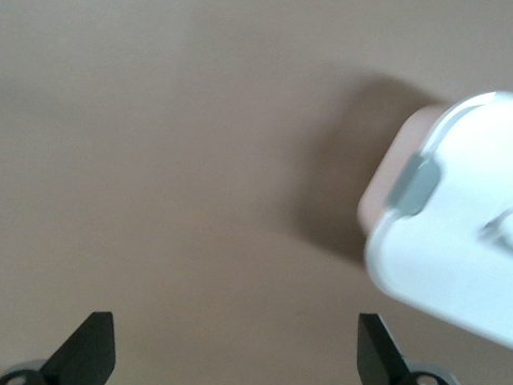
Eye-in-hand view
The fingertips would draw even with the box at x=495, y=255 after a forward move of 207 millimetres.
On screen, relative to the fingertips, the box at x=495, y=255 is higher.
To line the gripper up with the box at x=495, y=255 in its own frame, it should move 220 millimetres right and 21 millimetres down.
